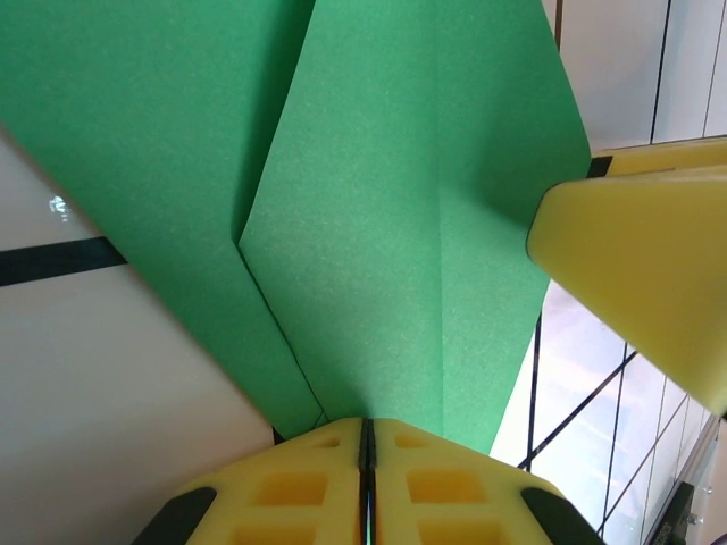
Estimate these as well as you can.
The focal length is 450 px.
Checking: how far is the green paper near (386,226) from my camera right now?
8.5 cm
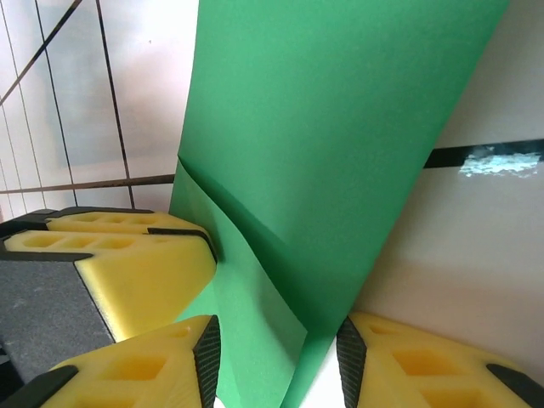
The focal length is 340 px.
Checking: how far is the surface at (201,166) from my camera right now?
12.6 cm
